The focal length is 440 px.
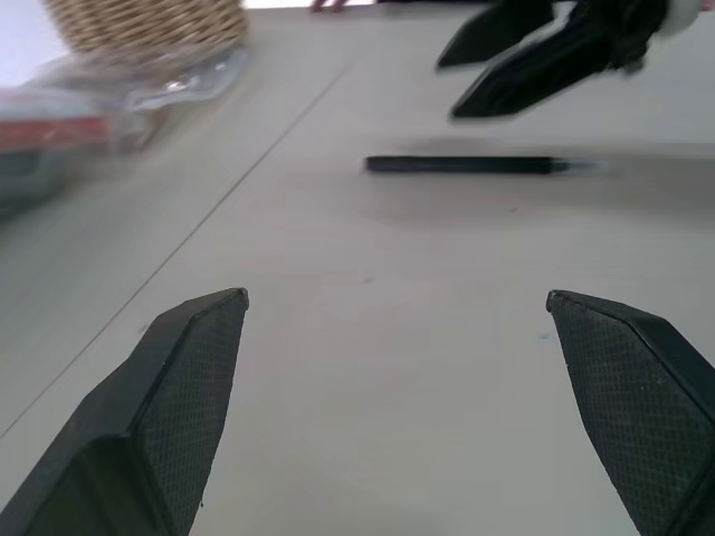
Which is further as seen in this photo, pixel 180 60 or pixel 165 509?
pixel 180 60

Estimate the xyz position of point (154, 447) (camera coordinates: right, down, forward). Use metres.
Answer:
(-0.027, 0.024, 0.059)

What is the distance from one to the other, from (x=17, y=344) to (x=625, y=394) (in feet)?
0.834

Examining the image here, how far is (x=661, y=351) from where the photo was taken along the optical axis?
0.220 ft

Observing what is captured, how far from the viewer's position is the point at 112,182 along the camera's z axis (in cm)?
32.4

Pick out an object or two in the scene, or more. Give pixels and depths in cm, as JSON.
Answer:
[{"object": "marker", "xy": [469, 166], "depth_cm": 27.3}]

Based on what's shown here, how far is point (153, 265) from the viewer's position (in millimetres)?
247

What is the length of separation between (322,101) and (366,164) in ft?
0.427

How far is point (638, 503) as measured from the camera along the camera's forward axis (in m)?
0.070

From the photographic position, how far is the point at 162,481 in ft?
0.200

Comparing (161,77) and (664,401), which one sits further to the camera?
(161,77)

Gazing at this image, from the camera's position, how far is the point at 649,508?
0.220 feet

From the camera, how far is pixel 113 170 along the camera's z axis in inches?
13.29

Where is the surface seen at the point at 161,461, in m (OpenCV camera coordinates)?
(-0.027, 0.027, 0.060)

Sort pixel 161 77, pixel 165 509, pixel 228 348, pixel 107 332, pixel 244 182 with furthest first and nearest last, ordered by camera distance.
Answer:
1. pixel 161 77
2. pixel 244 182
3. pixel 107 332
4. pixel 228 348
5. pixel 165 509

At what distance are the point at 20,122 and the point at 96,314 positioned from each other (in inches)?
4.72

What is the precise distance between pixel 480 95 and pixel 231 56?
301 mm

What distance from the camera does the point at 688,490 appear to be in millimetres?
60
